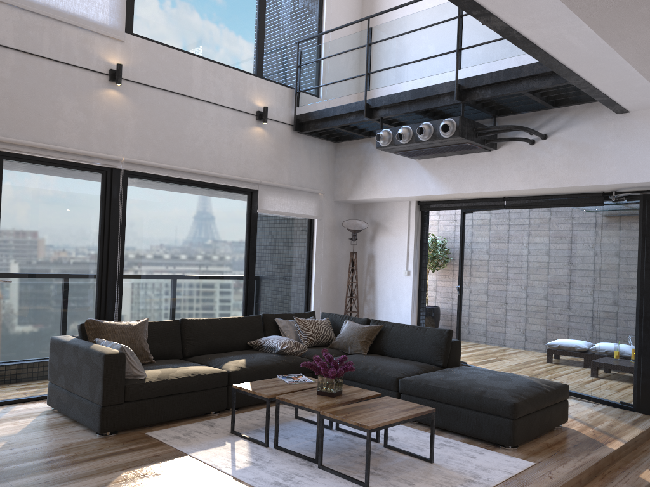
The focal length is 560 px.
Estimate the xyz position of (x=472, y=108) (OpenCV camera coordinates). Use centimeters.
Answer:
(144, -140, 550)

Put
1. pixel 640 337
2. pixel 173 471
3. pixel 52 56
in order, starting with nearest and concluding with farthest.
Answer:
pixel 173 471, pixel 52 56, pixel 640 337

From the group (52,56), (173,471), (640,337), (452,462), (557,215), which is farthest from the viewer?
(557,215)

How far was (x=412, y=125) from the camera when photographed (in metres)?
5.54

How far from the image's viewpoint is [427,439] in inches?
162

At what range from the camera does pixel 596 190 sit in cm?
534

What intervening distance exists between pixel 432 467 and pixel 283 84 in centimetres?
471

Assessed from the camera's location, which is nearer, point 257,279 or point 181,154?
point 181,154

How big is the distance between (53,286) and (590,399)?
518cm

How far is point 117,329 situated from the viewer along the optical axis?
4.51 m

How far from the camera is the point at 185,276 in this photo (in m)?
5.78

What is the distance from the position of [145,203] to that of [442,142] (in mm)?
2934

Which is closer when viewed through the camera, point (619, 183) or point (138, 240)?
point (619, 183)

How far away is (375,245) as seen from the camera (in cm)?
724

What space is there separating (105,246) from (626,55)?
4.34m

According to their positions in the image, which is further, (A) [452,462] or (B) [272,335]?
(B) [272,335]

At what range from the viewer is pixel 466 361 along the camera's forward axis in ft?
23.5

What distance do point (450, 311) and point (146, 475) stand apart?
7.58 m

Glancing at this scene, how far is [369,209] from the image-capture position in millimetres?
7332

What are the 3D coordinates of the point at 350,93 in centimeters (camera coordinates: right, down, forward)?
(27, -172, 610)

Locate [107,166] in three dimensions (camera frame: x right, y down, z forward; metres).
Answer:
(-1.96, -0.78, 5.09)

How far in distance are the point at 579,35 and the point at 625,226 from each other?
8.85 feet

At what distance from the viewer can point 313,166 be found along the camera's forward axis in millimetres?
6953
